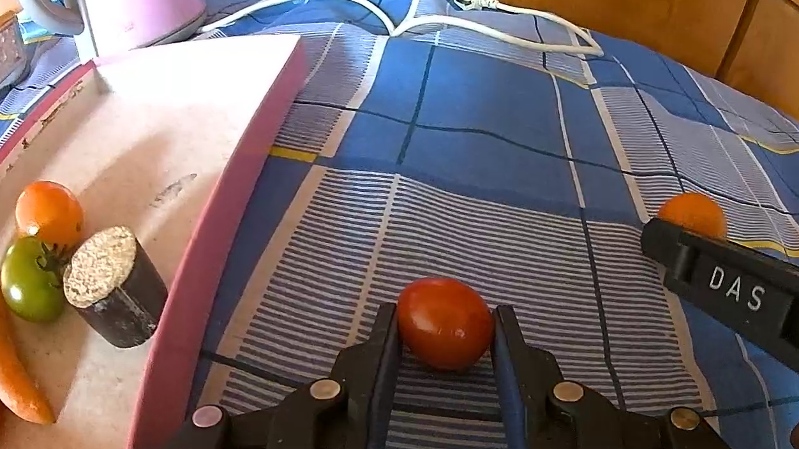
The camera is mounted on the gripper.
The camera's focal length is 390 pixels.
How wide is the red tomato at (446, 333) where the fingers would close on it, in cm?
2.7 centimetres
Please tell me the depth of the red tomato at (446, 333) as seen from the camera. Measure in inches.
4.1 inches
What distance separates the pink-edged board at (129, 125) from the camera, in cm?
18.0 centimetres
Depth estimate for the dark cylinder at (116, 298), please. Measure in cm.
8.5 centimetres
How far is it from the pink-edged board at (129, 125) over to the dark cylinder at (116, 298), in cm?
15.8 centimetres
